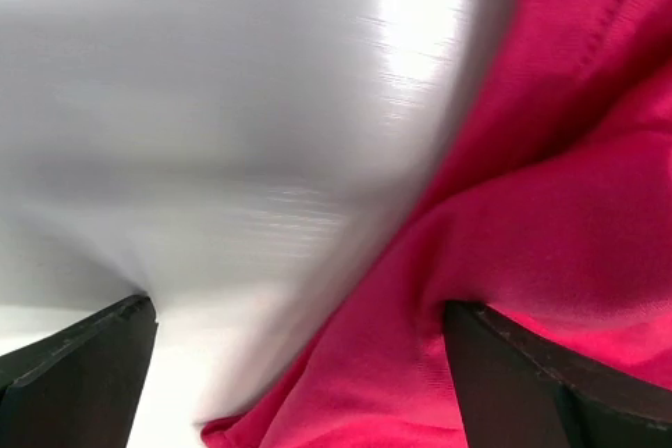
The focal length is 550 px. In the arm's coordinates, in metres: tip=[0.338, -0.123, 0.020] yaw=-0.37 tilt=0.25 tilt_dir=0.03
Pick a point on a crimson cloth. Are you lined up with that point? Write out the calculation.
Crimson cloth: at (585, 209)
Spot straight below the gripper: (290, 286)
Offset right in the image ≈ 0.058 m
Offset up in the image ≈ 0.042 m
Image right, in the arm's axes = (cos(yaw), sin(yaw)) = (cos(-0.37), sin(-0.37)) = (0.932, -0.362)
Image up, in the arm's axes = (-sin(yaw), cos(yaw)) = (0.362, 0.932)
Move = offset right × image right + offset up × image up = 0.058 × (0.932, -0.362) + 0.042 × (0.362, 0.932) = (0.069, 0.018) m
Target = tip + move = (0.338, -0.123) + (0.069, 0.018) = (0.407, -0.105) m
Length of the move = √(0.069² + 0.018²) = 0.071 m
Lined up (within 0.02 m)? 0.071 ≥ 0.02, so no
